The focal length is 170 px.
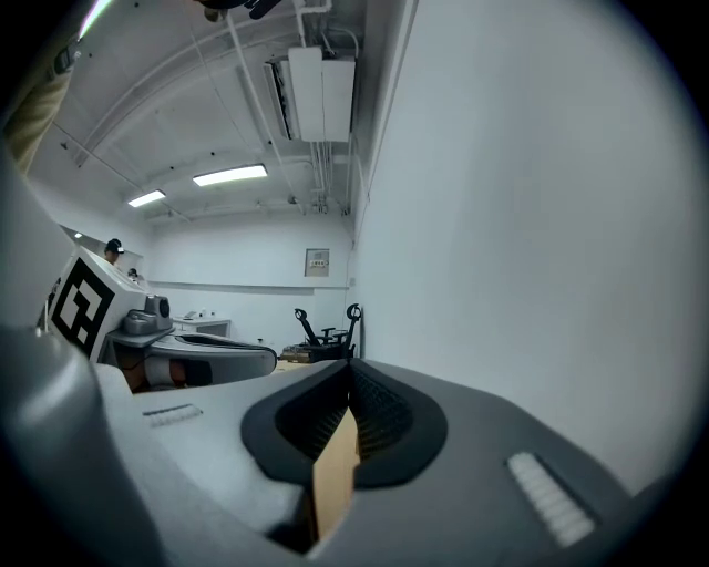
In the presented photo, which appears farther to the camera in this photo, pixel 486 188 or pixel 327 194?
pixel 327 194

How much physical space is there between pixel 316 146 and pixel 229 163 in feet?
4.913

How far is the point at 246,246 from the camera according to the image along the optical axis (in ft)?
9.970

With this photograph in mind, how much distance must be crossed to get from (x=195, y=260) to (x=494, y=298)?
4.564 metres

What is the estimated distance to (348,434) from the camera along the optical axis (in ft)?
1.407

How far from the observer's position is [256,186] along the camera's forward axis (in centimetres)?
259.4

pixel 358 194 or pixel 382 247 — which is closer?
pixel 382 247

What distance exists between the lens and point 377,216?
1.137 metres

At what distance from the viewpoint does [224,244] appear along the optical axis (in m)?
3.018

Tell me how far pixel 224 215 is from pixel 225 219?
128 mm

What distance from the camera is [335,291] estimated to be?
9.893 ft

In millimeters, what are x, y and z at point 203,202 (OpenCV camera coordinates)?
(-3106, -1607, 2700)

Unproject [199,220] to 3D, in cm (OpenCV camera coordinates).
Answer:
(-350.9, -133.5, 304.0)

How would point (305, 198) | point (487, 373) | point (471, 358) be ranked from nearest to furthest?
point (487, 373) → point (471, 358) → point (305, 198)

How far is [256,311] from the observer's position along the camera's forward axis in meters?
2.953

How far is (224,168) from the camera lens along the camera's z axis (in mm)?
2068

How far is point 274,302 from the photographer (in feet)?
9.820

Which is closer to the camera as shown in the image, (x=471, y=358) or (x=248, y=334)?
(x=471, y=358)

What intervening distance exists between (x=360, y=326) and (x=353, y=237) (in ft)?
5.903

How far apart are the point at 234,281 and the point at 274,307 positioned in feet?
3.233

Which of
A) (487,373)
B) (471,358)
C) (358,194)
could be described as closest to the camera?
(487,373)

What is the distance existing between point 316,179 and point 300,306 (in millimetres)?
2172

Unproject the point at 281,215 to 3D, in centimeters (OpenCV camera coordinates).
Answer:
(-137.8, -126.5, 314.5)
